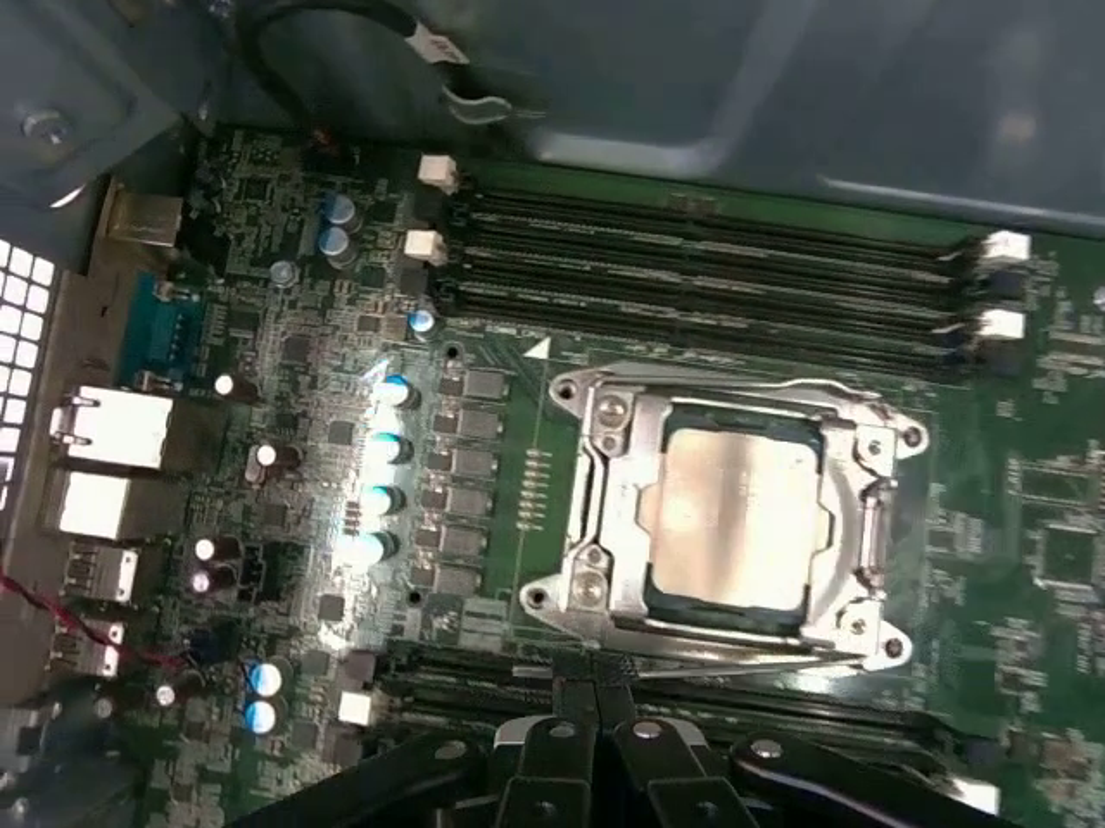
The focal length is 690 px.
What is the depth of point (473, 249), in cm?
19.0
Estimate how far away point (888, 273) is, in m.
0.189
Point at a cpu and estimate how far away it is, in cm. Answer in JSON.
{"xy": [729, 516], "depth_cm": 17.7}
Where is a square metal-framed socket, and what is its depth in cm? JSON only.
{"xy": [596, 502], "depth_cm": 18.1}
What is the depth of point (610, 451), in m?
0.183
